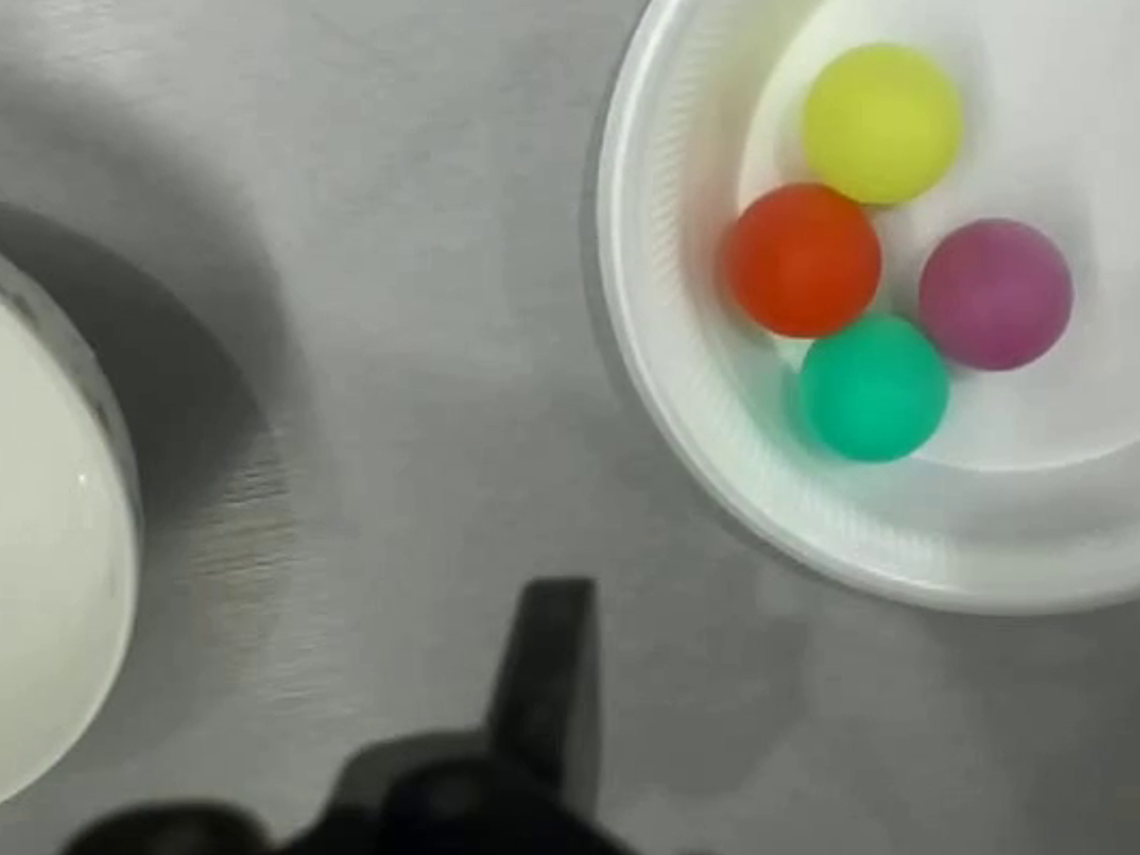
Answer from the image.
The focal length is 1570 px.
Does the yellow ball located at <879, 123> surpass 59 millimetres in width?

no

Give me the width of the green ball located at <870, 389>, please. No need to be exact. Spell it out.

forty millimetres

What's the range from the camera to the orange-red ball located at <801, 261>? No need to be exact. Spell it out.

three hundred eighty-four millimetres

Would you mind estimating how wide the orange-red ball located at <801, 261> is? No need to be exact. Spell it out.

thirty-nine millimetres

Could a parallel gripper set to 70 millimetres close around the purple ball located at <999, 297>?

yes

